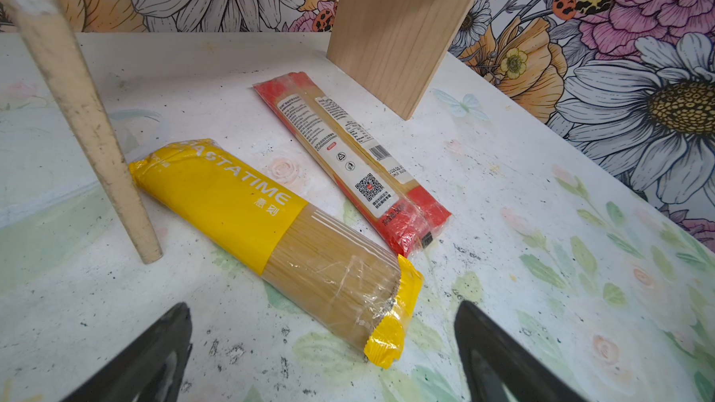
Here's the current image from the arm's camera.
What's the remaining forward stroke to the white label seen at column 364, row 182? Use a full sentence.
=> The white label seen at column 364, row 182 lies ahead of the gripper tips, along the gripper axis, by 20 centimetres.
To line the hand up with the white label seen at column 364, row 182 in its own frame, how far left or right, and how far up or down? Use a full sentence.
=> To line the gripper up with the white label seen at column 364, row 182 in its own frame, it should move 5 centimetres right and 6 centimetres down.
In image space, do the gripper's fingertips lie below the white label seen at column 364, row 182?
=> Yes.
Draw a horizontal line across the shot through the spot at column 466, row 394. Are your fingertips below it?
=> No.
